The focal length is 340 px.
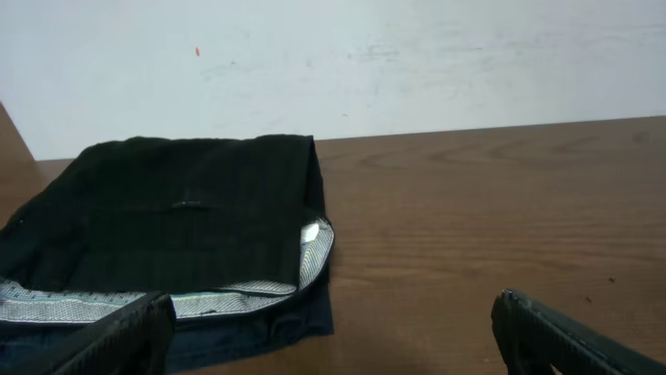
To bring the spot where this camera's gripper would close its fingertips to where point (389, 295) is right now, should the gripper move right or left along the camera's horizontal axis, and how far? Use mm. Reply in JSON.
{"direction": "right", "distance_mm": 50}

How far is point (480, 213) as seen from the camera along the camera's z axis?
400mm

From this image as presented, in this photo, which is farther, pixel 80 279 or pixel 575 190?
pixel 575 190

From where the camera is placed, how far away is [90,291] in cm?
23.0

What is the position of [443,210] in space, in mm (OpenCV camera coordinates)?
(131, 28, 409)

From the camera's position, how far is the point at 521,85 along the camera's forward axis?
57.2cm

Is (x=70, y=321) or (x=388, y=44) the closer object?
(x=70, y=321)

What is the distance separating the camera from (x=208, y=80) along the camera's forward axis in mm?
549

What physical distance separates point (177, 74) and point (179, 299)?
1.400 feet

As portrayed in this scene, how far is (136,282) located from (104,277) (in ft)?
0.080

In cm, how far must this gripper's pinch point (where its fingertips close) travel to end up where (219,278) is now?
17.8

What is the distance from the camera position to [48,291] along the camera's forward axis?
0.230 metres

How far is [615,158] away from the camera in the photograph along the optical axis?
48.8 centimetres

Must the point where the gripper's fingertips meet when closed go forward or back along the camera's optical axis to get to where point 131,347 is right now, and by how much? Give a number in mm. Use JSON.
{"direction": "back", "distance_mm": 20}

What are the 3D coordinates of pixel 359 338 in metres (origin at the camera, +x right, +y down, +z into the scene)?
(0.019, 0.120, 0.270)

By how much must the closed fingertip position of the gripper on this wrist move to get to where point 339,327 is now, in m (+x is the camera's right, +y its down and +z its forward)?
(0.004, 0.082, 0.185)

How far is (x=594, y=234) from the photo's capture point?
354 millimetres

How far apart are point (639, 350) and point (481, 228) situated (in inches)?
6.35

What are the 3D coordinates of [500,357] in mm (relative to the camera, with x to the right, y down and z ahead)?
(122, 126, 248)

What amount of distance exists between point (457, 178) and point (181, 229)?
0.355 meters

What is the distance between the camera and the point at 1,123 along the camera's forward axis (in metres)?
0.563

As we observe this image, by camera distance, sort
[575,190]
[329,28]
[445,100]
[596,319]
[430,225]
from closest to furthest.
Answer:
1. [596,319]
2. [430,225]
3. [575,190]
4. [329,28]
5. [445,100]

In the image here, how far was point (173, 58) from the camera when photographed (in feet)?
1.739

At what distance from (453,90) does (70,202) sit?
1.790 feet

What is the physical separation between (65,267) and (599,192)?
561 millimetres

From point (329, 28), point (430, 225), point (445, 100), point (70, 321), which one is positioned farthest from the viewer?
point (445, 100)

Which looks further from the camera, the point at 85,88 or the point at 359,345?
the point at 85,88
